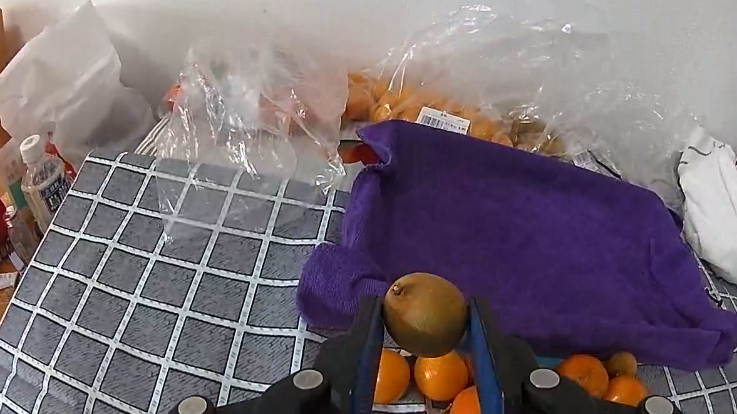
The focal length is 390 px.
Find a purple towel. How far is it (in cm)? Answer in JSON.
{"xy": [578, 258], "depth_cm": 33.9}
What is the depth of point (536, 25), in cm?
36.5
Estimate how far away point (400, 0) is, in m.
0.42
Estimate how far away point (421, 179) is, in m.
0.37
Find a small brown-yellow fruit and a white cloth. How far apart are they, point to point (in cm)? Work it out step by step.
Small brown-yellow fruit: pixel (424, 309), depth ≈ 10.7 cm
White cloth: pixel (724, 196), depth ≈ 38.1 cm
Gap across the image ≈ 38.4 cm
Depth gap = 38.1 - 10.7 = 27.4 cm
Straight-line distance = √(gap across the image² + depth gap²) = √(38.4² + 27.4²) = 47.2 cm
